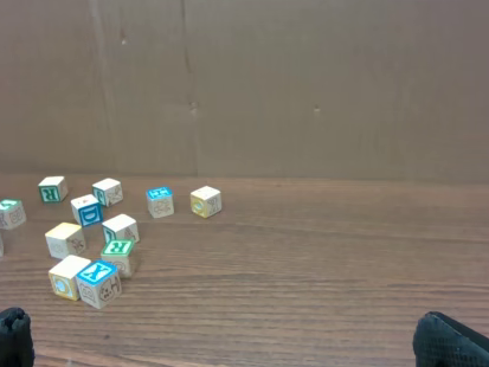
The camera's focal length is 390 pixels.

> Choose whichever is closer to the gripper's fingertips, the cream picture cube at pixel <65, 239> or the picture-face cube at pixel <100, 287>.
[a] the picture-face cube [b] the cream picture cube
a
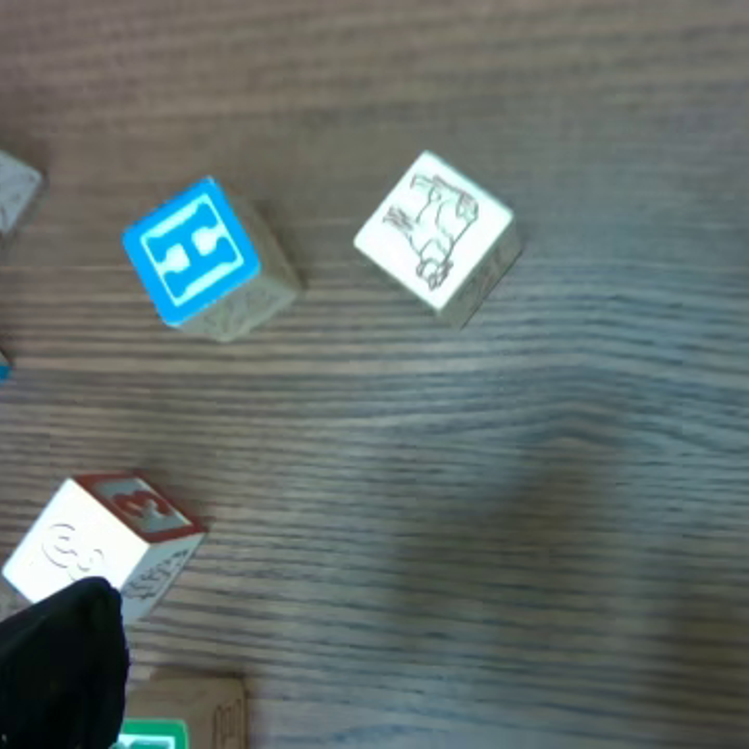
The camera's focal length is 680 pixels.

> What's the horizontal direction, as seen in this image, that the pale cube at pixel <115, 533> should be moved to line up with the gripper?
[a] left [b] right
b
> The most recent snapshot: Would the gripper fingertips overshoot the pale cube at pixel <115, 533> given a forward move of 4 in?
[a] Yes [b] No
a
